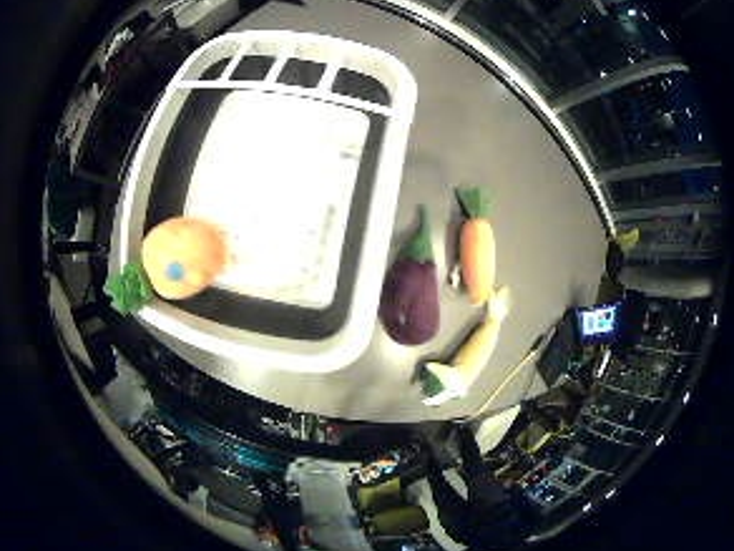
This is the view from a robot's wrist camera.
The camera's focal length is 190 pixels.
please estimate depth for pixel (493, 184)
I need it in centimeters. Use a full sentence.
Pixel (493, 184) is at a depth of 32.5 centimeters.
please estimate depth for pixel (448, 124)
I need it in centimeters. Use a full sentence.
Pixel (448, 124) is at a depth of 27.8 centimeters.
please estimate depth for pixel (247, 225)
I need it in centimeters. Use a full sentence.
Pixel (247, 225) is at a depth of 23.5 centimeters.
please estimate depth for pixel (511, 363)
I need it in centimeters. Use a full sentence.
Pixel (511, 363) is at a depth of 44.1 centimeters.
